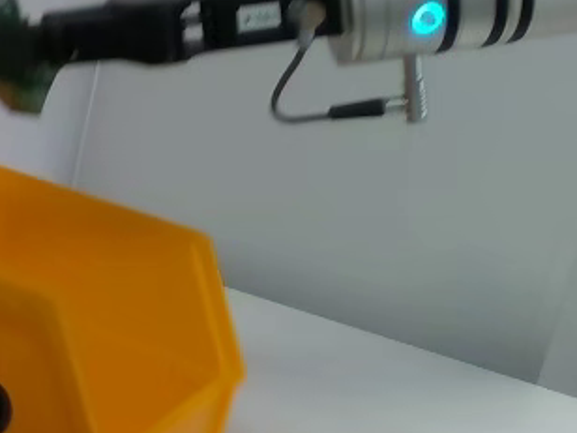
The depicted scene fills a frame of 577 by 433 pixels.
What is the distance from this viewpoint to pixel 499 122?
32.54 inches

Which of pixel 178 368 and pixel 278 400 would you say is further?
pixel 278 400

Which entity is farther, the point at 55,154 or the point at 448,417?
the point at 55,154

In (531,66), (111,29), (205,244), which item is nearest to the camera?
(111,29)

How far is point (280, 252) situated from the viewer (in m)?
0.88

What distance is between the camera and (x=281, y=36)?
492mm

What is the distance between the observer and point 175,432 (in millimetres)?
477

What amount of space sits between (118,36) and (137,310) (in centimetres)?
13.8

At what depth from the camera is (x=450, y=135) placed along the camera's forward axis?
0.84 m

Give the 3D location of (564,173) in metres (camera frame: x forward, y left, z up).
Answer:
(0.822, -0.200, 0.031)

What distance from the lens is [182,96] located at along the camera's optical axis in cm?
87.8

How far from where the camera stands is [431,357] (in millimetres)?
814

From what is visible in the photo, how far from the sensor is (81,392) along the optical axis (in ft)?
1.35

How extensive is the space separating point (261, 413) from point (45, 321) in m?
0.26

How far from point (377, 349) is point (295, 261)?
110mm

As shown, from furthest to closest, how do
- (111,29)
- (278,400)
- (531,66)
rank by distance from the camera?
(531,66)
(278,400)
(111,29)

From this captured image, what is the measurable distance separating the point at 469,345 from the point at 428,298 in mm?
47

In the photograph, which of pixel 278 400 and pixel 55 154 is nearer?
pixel 278 400

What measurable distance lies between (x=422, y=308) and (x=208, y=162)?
0.651 ft

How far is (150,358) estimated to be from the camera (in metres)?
0.54

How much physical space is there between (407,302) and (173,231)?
36.4 cm

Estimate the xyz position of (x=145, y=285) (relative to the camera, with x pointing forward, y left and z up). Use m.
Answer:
(0.540, 0.068, -0.033)

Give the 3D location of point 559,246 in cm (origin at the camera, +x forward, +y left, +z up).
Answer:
(83.2, -19.9, -2.2)
